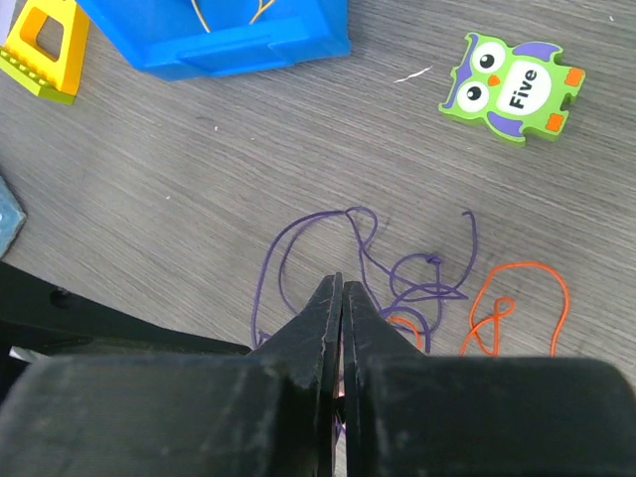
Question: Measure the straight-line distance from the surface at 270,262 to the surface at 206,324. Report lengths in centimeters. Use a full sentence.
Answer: The estimated distance from the surface at 206,324 to the surface at 270,262 is 8.0 cm.

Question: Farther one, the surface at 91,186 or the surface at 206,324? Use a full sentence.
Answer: Between the surface at 91,186 and the surface at 206,324, the object deeper in the scene is the surface at 91,186.

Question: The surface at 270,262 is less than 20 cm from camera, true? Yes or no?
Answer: no

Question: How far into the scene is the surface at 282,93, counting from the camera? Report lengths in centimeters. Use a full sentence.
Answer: Along the camera's viewing axis, the surface at 282,93 is 31.9 cm out.

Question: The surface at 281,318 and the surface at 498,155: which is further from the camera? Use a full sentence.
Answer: Measured from the camera, the farther of the surface at 281,318 and the surface at 498,155 is the surface at 281,318.

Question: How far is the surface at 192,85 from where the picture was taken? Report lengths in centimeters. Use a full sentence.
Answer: From the lens, the surface at 192,85 is about 35.7 cm away.

